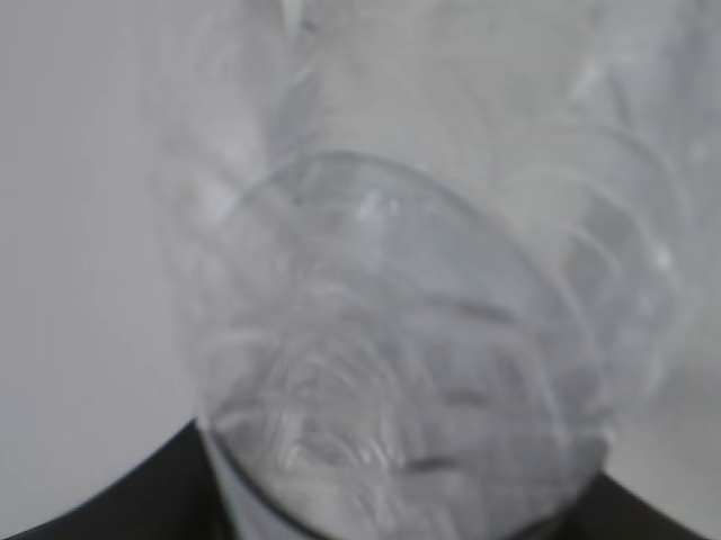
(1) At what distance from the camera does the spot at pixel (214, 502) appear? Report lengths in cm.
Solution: Estimated at 7.2 centimetres.
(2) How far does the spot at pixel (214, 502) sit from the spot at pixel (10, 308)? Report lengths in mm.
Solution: Around 305 millimetres, point to point.
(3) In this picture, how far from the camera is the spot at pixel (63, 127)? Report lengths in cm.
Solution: About 33.5 centimetres.
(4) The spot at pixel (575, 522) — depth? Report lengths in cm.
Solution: Close to 6.9 centimetres.
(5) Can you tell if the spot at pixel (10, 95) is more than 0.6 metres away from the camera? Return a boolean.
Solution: false
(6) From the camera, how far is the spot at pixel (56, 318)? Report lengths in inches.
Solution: That's 12.6 inches.
